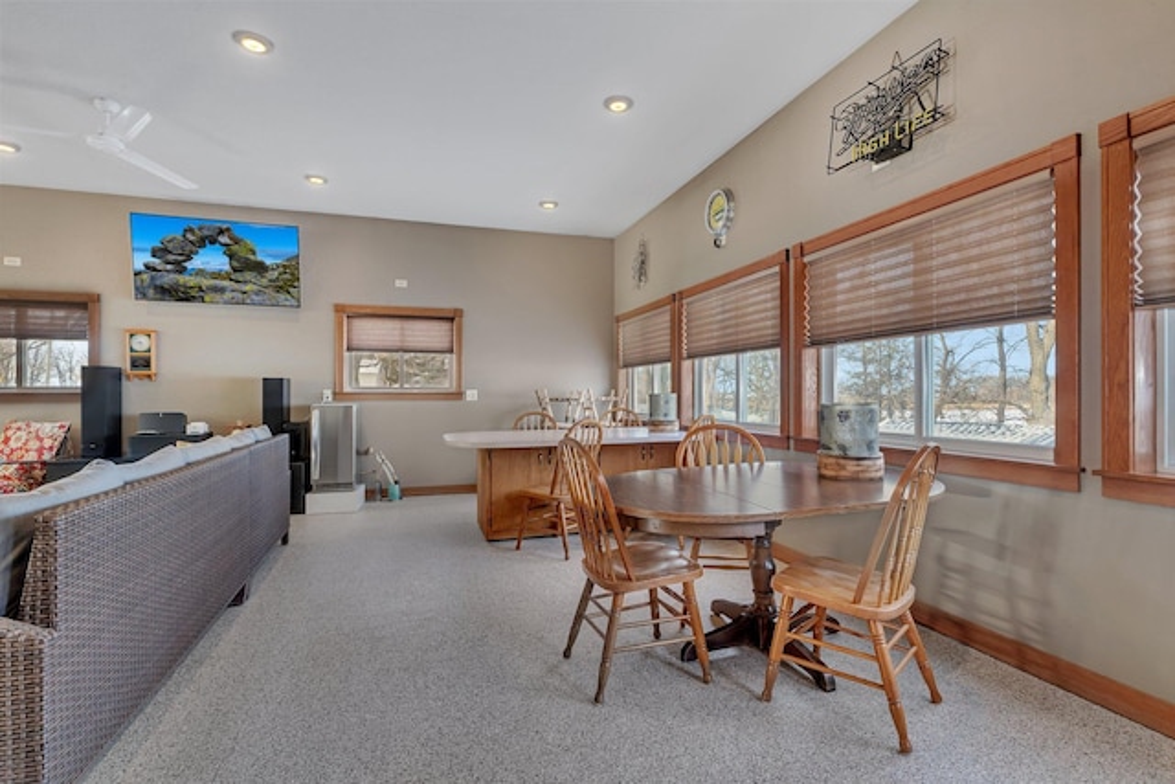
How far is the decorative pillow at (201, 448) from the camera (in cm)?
264.3
